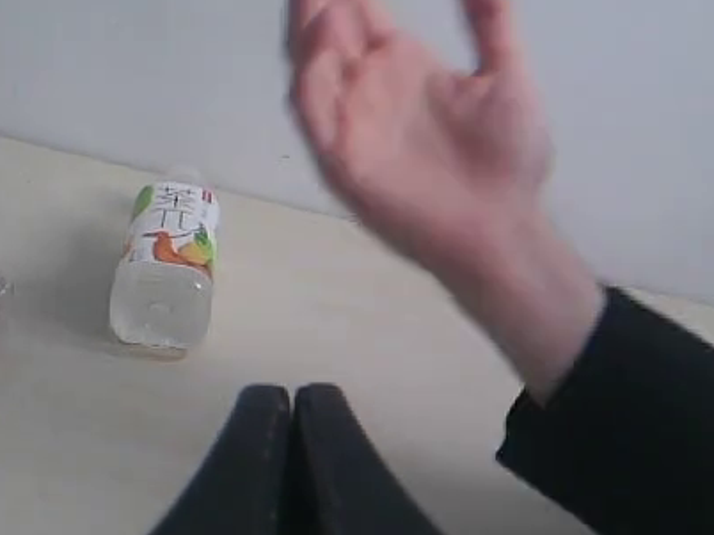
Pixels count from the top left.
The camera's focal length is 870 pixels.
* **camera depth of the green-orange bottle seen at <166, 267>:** 52.5 cm
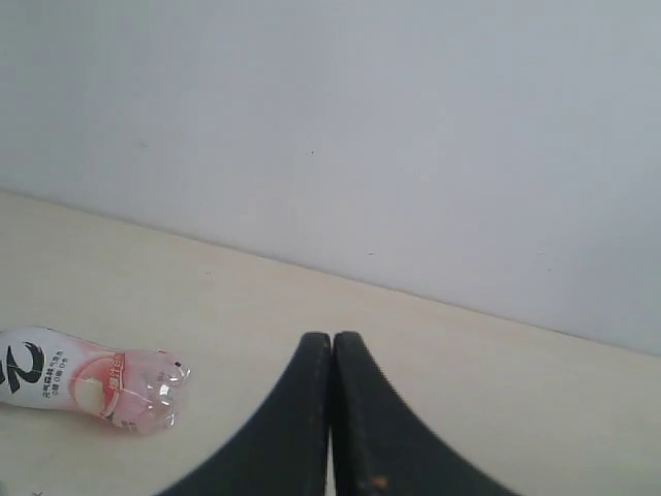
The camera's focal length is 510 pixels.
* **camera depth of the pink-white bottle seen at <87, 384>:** 42.2 cm
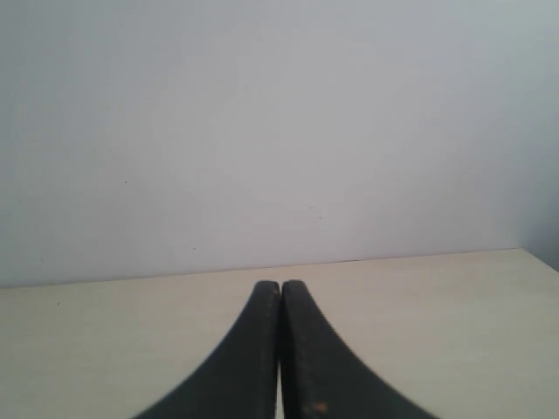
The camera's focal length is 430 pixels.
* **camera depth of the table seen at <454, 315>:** 55.4 cm
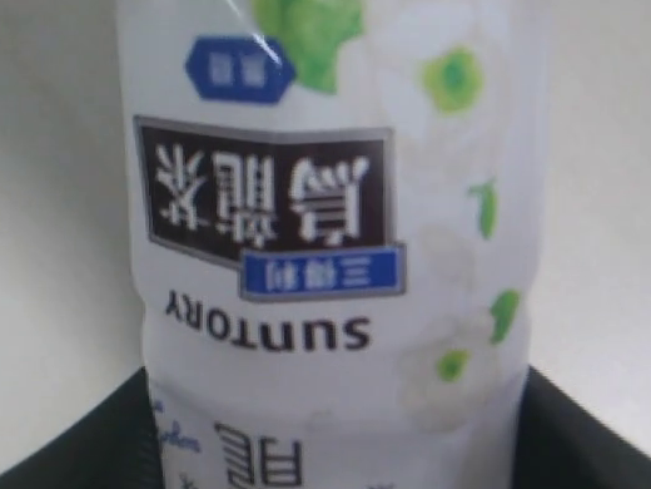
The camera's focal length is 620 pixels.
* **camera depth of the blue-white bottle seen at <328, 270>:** 7.4 cm
